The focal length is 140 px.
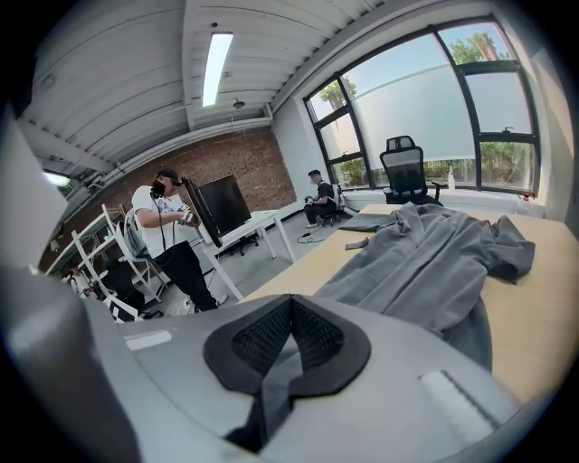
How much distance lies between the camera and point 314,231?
235.9 centimetres

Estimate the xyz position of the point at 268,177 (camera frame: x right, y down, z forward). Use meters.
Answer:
(-0.637, -1.259, 3.191)

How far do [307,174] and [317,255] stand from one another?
9.335 ft

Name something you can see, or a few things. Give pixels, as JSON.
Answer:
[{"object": "garment", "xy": [435, 253]}]

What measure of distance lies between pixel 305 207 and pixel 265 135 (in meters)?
2.225

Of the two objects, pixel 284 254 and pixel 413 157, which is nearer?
pixel 413 157

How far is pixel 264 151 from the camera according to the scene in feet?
9.898

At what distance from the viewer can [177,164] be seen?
2088 mm

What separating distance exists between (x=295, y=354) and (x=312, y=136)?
310.4cm

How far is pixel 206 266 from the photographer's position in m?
2.222

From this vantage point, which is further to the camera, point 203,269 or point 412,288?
point 203,269

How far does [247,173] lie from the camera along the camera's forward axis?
9.531 ft

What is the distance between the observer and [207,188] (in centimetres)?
103.4

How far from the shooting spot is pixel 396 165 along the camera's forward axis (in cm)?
126.0

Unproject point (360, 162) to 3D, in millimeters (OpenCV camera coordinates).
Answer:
(1188, -1197, 2163)

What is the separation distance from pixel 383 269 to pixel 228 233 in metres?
1.216

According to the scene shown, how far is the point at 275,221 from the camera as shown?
1.419 meters

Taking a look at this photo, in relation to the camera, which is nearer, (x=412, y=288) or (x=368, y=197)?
(x=412, y=288)
